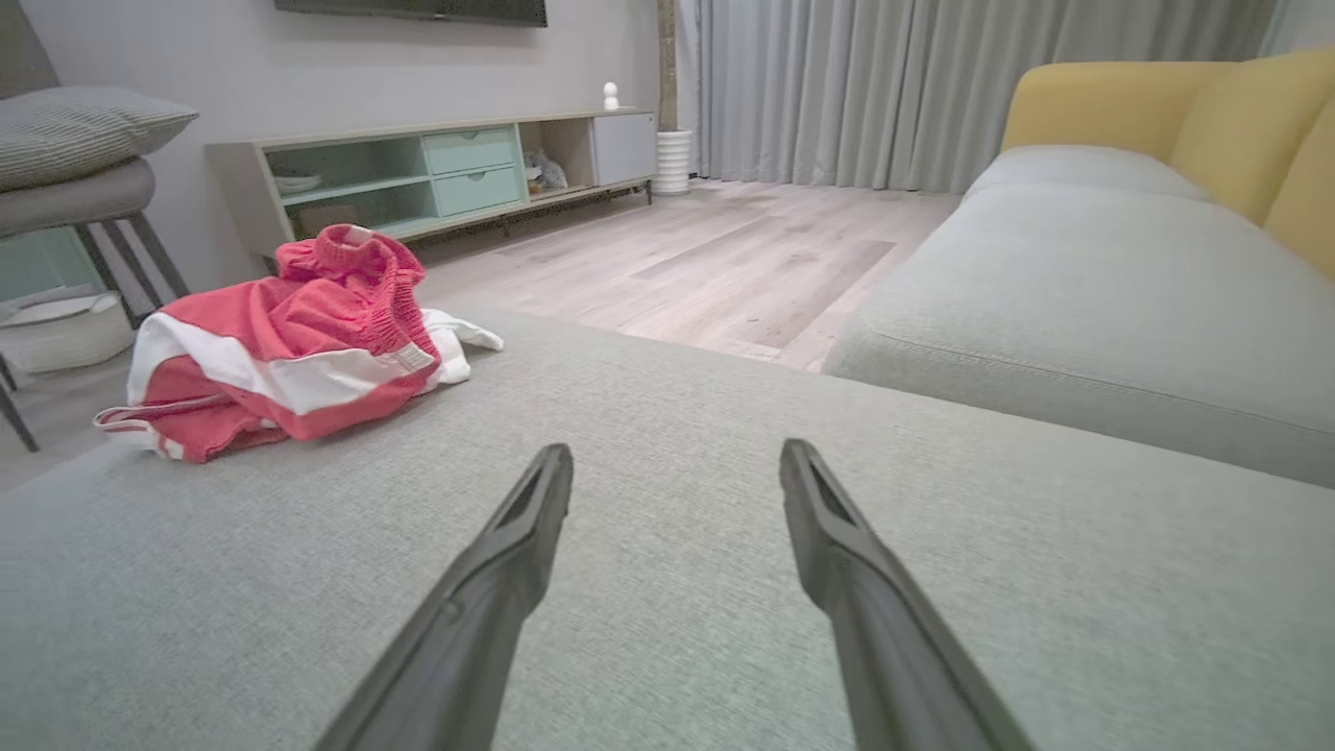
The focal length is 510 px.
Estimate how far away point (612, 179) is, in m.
2.70
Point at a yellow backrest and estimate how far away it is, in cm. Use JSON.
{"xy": [1231, 116], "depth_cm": 129.7}
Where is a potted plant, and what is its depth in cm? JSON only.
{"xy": [674, 139], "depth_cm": 309.0}
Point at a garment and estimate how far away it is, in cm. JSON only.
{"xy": [298, 353], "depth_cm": 31.0}
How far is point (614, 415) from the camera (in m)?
0.33
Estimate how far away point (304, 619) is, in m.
0.21
